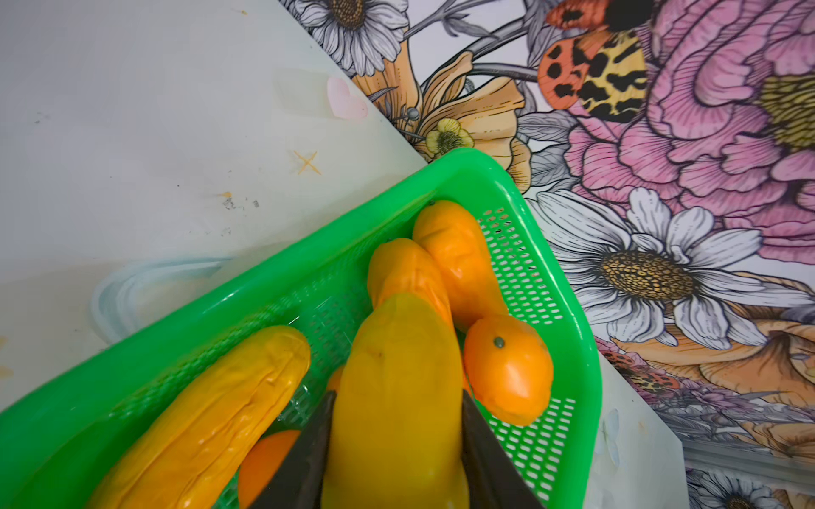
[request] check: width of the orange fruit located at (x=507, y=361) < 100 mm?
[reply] yes
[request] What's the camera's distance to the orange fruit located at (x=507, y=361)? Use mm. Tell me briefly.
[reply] The orange fruit located at (x=507, y=361) has a depth from the camera of 198 mm.
